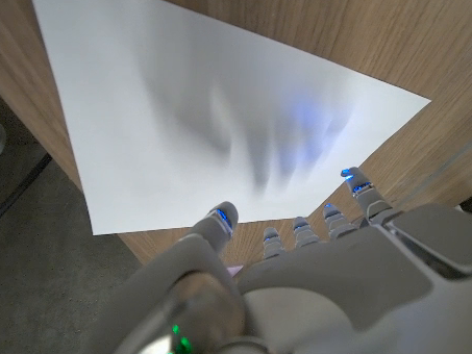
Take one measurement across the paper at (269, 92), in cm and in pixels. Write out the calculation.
Physical span ≈ 22.3 cm
Edge pixels: (63, 110), (384, 83)
Span in the image = √((384 - 63)² + (110 - 83)²) = 322 px
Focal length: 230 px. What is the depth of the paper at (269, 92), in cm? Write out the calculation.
Distance from the camera = focal length × physical span / span in the image = 230 × 22.3 / 322 = 15.9 cm
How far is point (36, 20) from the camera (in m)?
0.101
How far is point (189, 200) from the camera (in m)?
0.241
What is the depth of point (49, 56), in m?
0.112
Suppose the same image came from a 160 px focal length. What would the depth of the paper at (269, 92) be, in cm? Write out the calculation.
Distance from the camera = focal length × physical span / span in the image = 160 × 22.3 / 322 = 11.1 cm
